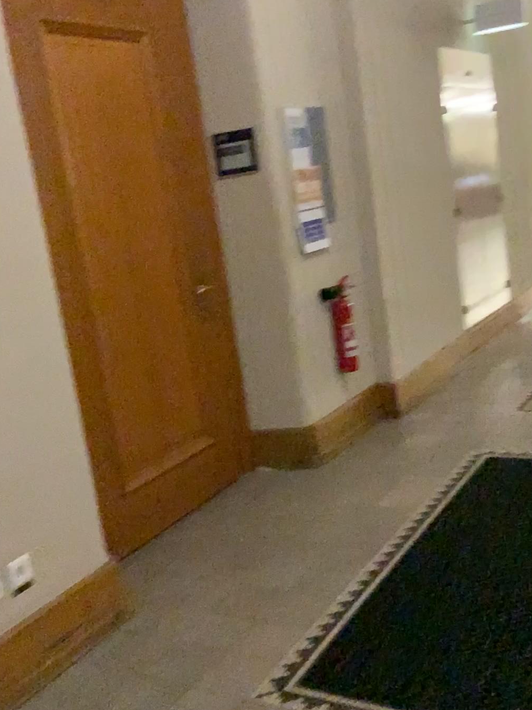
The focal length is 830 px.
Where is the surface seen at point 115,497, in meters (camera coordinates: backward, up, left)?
(-3.53, -0.61, 0.64)

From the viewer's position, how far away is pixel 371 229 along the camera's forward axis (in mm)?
4987

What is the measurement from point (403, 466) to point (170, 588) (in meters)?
1.47

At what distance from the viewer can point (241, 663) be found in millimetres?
2624

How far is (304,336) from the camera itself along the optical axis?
4369mm

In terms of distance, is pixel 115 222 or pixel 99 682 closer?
pixel 99 682

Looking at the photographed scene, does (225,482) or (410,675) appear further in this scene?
(225,482)

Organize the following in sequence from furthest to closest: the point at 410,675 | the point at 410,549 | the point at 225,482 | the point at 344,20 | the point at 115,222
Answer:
the point at 344,20
the point at 225,482
the point at 115,222
the point at 410,549
the point at 410,675

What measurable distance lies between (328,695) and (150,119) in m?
2.62

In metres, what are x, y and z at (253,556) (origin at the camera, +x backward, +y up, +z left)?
(-3.39, -0.82, 0.05)

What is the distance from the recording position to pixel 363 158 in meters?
4.96

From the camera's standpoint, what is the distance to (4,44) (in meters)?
3.04

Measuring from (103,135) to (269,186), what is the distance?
947 millimetres

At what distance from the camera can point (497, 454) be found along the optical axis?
163 inches

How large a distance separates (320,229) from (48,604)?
2.59 m

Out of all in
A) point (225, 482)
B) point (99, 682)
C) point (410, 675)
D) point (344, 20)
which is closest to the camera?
point (410, 675)

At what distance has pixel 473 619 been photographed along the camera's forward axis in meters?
2.68

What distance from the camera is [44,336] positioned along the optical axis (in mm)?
2808

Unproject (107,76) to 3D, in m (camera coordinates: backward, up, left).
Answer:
(-3.57, 1.20, 0.68)

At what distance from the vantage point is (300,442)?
4.35 metres

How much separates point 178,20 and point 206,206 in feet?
2.94

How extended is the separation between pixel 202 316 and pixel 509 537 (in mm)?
1800

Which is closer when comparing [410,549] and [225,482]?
[410,549]
